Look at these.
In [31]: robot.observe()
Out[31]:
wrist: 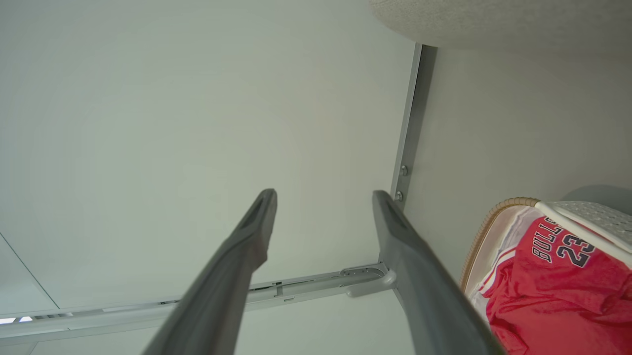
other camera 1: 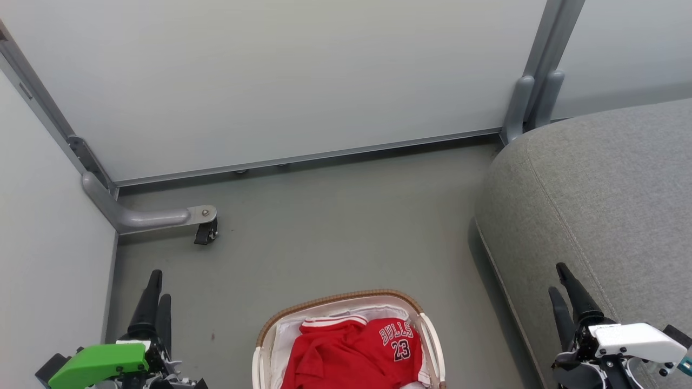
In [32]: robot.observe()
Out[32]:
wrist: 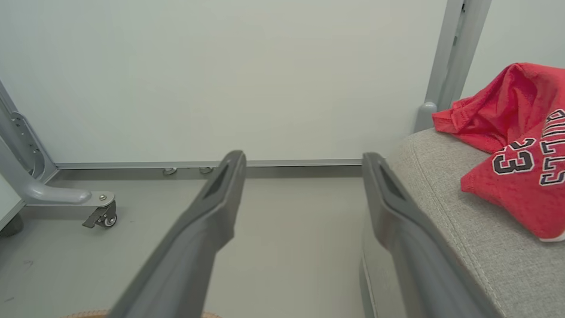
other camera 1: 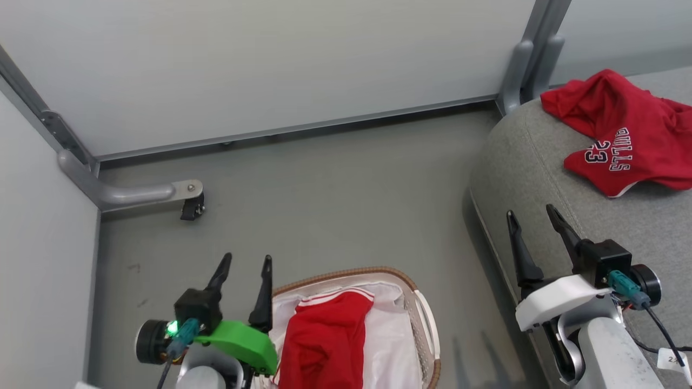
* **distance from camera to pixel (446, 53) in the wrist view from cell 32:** 566 millimetres
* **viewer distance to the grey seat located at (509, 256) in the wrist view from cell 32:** 229 millimetres
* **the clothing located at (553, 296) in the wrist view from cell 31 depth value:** 278 millimetres
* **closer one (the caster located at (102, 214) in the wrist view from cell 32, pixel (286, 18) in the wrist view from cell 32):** pixel (286, 18) in the wrist view from cell 32
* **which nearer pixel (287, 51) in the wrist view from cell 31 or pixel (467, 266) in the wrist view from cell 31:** pixel (467, 266) in the wrist view from cell 31
